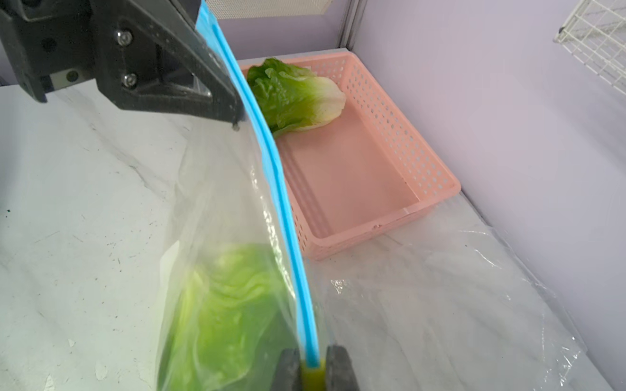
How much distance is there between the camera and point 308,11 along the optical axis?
0.566 metres

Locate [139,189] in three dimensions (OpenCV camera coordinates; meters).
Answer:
(-0.255, -0.009, 0.465)

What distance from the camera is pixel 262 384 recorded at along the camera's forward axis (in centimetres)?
13.8

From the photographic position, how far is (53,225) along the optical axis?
41.1 cm

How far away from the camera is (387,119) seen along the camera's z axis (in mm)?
585

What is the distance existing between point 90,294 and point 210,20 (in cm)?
36.3

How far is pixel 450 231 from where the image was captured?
1.767 ft

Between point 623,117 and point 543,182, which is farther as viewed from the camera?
point 543,182

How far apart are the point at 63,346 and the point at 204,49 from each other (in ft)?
1.209

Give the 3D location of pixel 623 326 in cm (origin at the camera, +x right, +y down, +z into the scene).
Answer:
(41.7, 16.4, 43.8)

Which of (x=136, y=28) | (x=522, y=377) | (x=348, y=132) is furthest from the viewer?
(x=348, y=132)

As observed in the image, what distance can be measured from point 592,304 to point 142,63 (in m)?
0.613

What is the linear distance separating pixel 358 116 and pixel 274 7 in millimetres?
246

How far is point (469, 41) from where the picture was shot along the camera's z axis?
53.6cm

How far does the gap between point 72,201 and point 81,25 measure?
369 mm

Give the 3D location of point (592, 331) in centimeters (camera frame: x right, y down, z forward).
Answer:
(40.7, 18.4, 47.4)

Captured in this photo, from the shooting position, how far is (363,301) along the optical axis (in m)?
0.443

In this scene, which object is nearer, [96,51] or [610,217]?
[96,51]

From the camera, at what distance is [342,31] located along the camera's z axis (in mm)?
799

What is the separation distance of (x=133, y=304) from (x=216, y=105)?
327 millimetres

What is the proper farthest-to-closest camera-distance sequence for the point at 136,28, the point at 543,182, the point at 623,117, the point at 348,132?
the point at 348,132 > the point at 543,182 > the point at 623,117 > the point at 136,28

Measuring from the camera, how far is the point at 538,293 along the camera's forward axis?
20.00 inches
